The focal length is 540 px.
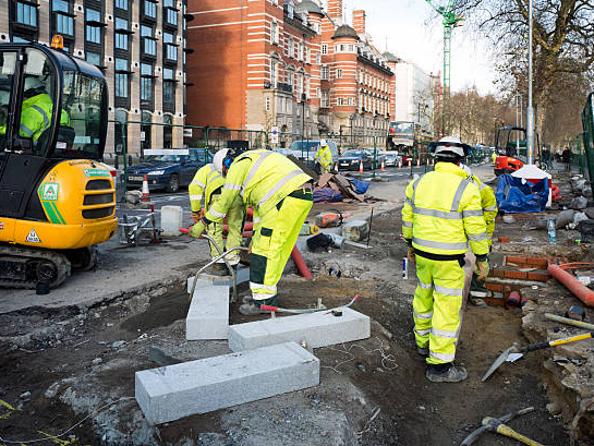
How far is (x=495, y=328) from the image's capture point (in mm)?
6082

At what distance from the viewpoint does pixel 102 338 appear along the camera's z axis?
5270 millimetres

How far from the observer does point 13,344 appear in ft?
16.5

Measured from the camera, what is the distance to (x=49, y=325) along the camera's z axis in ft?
17.9

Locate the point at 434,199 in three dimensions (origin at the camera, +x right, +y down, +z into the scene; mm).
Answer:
(1123, -196, 4479)

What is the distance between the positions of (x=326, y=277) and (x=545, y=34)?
21.1m

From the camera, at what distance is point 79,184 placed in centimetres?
639

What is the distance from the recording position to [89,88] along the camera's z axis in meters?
6.81

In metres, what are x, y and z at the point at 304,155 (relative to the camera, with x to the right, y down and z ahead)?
(0.40, -3.60, 29.06)

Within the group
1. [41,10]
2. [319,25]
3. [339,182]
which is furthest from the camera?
[319,25]

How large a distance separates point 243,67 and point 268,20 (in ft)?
16.8

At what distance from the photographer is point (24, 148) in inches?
247

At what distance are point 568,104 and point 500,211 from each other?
20362 mm

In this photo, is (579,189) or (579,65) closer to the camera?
(579,189)

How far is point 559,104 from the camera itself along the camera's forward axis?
101ft

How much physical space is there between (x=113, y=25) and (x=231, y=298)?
42.3 metres

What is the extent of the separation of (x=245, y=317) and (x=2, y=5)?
35887mm

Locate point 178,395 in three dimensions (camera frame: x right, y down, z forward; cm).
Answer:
(-73, 105, 331)

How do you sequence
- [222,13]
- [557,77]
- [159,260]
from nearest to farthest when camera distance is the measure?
[159,260], [557,77], [222,13]

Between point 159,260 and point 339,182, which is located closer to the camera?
point 159,260

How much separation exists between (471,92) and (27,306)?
227 feet

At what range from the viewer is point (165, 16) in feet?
158

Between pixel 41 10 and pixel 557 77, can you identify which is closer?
pixel 557 77
